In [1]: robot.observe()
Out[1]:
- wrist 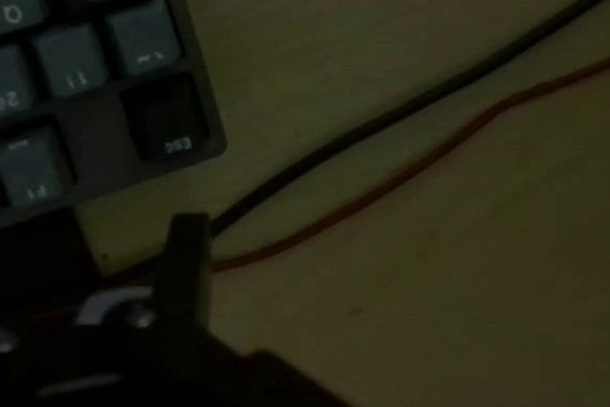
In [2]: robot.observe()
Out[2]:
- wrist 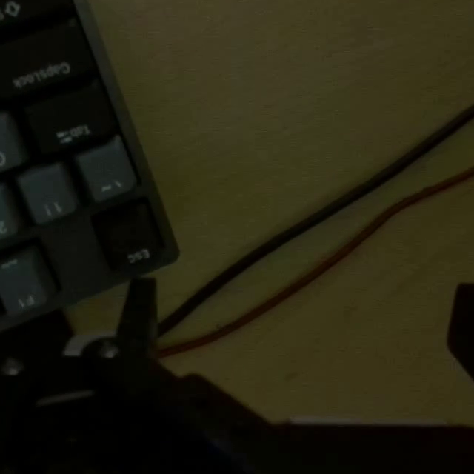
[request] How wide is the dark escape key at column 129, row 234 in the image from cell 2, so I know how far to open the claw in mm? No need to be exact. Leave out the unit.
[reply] 20
